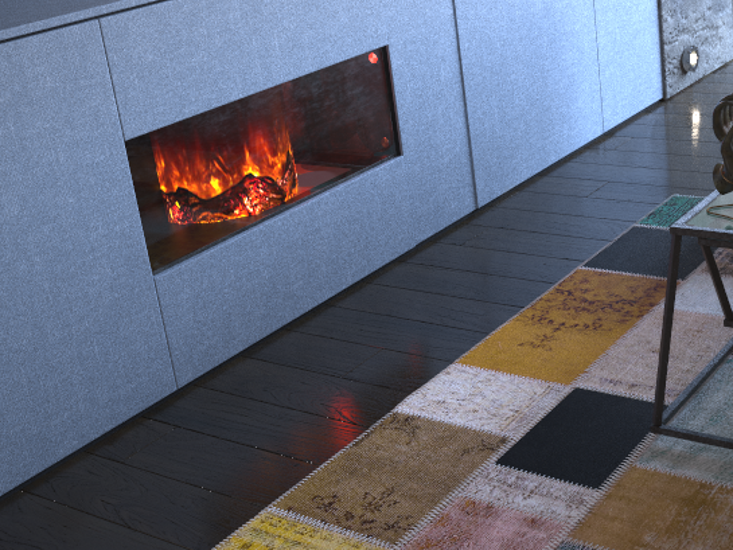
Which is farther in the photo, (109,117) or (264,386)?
(264,386)

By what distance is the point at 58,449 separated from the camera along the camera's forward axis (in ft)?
7.88

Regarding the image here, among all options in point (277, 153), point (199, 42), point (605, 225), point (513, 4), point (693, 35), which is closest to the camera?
point (199, 42)

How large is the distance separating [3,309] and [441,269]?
120 cm

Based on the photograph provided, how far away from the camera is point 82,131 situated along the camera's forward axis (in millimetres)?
2342

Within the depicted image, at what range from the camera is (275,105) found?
2.77 m

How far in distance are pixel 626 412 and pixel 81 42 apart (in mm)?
1254

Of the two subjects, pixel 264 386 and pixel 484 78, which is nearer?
pixel 264 386

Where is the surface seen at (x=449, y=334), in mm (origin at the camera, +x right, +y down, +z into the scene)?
(190, 134, 2719)

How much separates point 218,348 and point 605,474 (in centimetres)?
100

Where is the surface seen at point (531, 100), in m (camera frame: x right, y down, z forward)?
(0.51, -0.54, 3.62)

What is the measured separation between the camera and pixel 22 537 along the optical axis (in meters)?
2.19

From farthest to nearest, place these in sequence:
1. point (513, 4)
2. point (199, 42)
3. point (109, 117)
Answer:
point (513, 4)
point (199, 42)
point (109, 117)

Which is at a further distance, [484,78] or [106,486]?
[484,78]

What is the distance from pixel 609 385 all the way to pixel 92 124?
1137 millimetres

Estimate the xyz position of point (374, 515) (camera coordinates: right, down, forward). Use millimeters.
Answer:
(15, 409, 2062)

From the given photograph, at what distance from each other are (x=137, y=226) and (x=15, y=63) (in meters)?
0.43

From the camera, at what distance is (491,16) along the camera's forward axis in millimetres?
3391

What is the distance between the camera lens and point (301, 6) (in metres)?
2.77

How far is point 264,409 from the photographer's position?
251 centimetres

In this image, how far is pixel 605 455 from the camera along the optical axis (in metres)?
2.12

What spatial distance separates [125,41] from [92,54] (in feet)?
0.28

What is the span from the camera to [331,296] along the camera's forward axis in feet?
9.80
